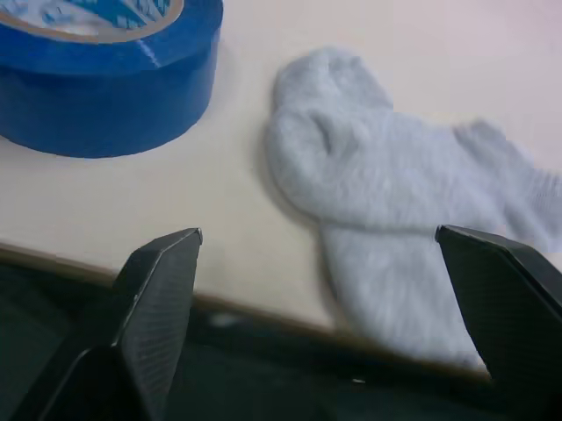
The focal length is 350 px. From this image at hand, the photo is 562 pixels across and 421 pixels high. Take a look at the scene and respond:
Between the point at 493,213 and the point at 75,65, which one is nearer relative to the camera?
the point at 75,65

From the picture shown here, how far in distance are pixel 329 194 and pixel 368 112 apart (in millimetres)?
73

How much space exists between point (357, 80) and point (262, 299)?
153mm

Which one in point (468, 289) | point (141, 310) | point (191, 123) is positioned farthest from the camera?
point (191, 123)

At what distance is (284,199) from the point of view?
16.8 cm

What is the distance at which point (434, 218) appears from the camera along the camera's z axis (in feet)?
0.54

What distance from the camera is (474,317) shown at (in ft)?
0.26

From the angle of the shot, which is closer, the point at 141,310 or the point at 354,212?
the point at 141,310

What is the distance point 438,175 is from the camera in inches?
7.05

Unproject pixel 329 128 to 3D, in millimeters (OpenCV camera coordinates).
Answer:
(25, -41, 172)

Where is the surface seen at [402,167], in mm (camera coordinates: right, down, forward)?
(61, -21, 172)

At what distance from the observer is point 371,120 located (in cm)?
19.2

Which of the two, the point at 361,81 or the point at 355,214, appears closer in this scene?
the point at 355,214

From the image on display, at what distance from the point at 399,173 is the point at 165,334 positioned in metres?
0.14

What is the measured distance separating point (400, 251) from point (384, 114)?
89 millimetres

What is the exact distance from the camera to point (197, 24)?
0.16 metres

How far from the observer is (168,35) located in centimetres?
14.6

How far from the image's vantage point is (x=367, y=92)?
216 mm

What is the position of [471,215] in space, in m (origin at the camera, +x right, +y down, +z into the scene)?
(0.099, 0.003, 0.176)

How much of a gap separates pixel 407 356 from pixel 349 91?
14.9 centimetres

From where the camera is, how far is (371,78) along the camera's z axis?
0.733ft

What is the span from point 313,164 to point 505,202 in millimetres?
117

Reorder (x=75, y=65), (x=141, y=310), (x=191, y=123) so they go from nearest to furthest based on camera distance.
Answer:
(x=141, y=310) → (x=75, y=65) → (x=191, y=123)
